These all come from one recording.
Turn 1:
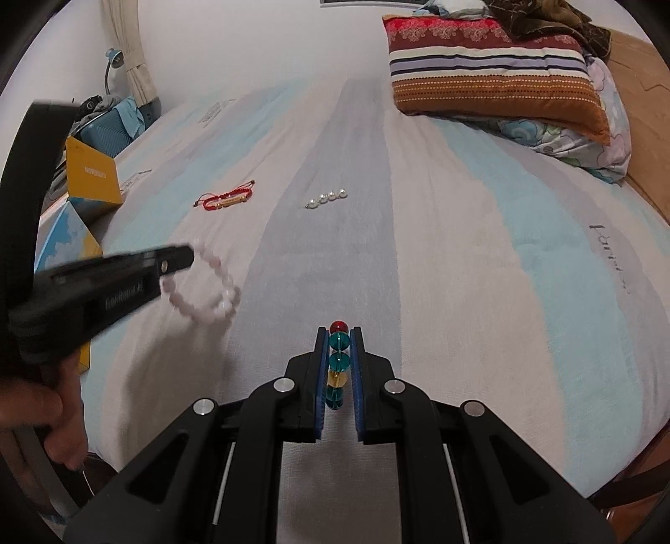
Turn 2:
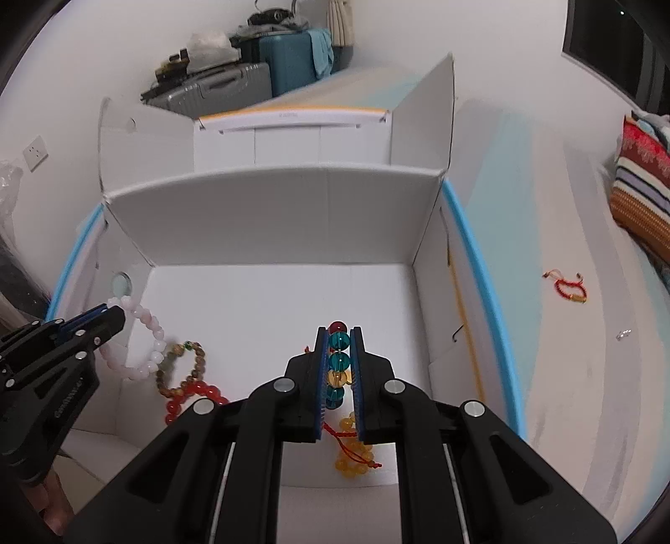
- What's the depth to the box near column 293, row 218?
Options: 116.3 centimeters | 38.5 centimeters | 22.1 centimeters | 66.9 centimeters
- 22.1 centimeters
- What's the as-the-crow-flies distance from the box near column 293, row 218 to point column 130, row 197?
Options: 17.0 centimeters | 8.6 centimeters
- 17.0 centimeters
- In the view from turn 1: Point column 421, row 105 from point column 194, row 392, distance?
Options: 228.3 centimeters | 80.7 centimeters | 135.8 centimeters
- 80.7 centimeters
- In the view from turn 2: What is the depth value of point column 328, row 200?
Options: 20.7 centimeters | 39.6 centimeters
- 20.7 centimeters
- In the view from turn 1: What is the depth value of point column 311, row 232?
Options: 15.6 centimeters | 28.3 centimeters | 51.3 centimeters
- 28.3 centimeters
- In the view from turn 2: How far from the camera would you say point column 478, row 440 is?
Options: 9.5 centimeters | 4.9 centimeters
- 4.9 centimeters
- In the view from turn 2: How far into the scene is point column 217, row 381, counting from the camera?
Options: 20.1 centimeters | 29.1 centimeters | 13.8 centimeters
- 20.1 centimeters
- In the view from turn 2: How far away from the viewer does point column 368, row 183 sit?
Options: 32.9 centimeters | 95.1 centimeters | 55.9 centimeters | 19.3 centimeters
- 19.3 centimeters
